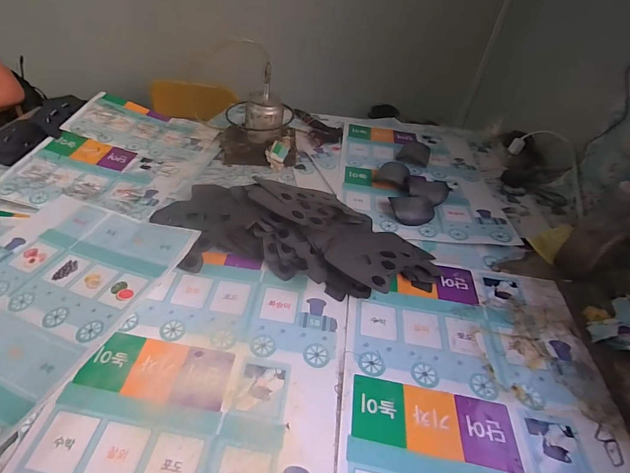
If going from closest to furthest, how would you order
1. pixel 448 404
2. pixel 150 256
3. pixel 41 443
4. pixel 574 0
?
1. pixel 41 443
2. pixel 448 404
3. pixel 150 256
4. pixel 574 0

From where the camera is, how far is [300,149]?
1101 mm

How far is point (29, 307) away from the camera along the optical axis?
57.2 centimetres

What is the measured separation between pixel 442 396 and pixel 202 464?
1.148ft

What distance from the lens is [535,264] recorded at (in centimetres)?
82.4

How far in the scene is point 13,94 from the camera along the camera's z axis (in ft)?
3.664

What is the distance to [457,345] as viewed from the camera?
2.053ft

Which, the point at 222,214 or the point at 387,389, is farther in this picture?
the point at 222,214

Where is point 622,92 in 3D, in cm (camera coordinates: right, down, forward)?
(69.8, -33.2, 87.6)

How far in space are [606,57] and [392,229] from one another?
0.722 meters

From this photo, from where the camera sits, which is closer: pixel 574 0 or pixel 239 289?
pixel 239 289

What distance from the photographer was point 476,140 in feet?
3.805

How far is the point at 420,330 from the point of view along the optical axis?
2.122ft

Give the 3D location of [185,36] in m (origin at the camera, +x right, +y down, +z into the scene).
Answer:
(-0.801, -1.228, 2.095)

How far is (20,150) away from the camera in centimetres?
89.1

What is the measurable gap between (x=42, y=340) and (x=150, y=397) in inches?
7.67

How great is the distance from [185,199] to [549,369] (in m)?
0.753

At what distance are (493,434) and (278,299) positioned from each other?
0.364 meters

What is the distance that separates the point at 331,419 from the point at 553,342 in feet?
1.352

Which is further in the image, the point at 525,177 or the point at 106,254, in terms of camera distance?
the point at 525,177

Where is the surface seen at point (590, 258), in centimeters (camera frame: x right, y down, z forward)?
(52.9, 4.0, 75.6)

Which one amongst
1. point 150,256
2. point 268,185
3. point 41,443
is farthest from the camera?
point 268,185

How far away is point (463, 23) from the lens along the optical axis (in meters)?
1.787
